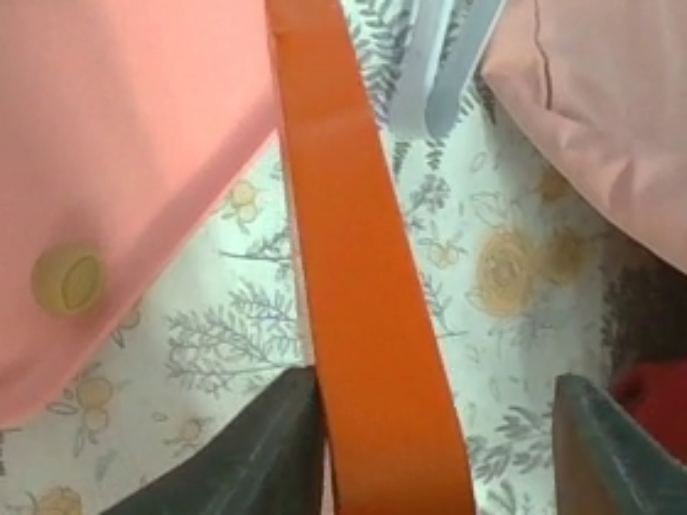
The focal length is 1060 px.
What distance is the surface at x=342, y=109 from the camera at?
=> 192 mm
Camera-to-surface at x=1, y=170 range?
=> 364 mm
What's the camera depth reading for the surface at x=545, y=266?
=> 530 mm
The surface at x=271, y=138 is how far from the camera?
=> 414 mm
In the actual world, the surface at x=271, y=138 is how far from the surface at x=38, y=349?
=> 116 mm
